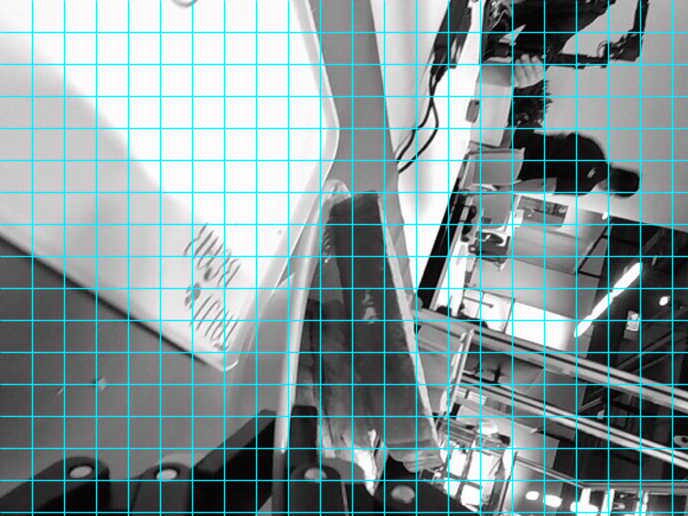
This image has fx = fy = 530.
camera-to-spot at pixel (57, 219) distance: 0.248 meters
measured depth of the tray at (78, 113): 0.242 meters
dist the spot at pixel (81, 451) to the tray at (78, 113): 0.206 meters
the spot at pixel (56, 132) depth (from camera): 0.233 meters
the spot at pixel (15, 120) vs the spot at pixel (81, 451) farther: the spot at pixel (81, 451)
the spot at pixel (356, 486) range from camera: 0.123 meters
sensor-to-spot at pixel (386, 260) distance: 0.188 meters
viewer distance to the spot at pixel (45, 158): 0.231 meters
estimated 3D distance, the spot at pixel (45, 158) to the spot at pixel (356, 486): 0.202 meters
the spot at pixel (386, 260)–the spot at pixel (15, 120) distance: 0.165 meters
